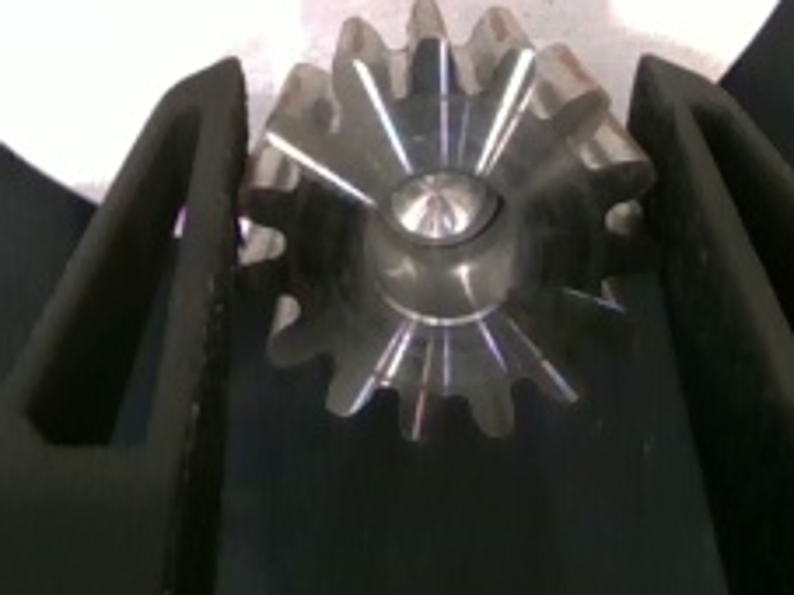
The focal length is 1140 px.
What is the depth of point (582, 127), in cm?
11.1
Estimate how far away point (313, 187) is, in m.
0.111
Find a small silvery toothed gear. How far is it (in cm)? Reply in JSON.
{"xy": [449, 180], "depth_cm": 10.8}
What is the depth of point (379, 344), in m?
0.112
